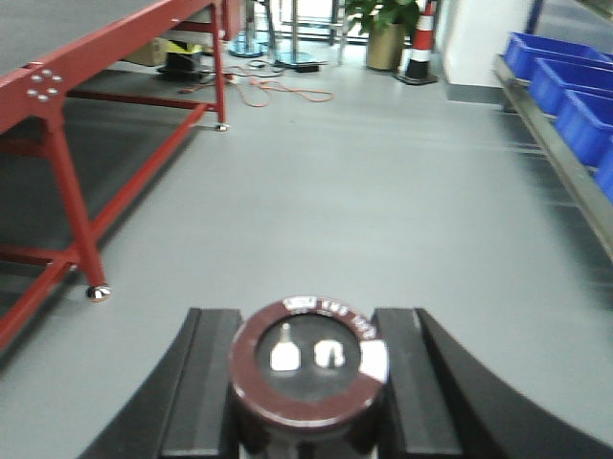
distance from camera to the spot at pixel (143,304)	1.53 m.
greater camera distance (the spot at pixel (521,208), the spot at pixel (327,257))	The spot at pixel (521,208).
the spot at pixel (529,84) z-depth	2.39 m.
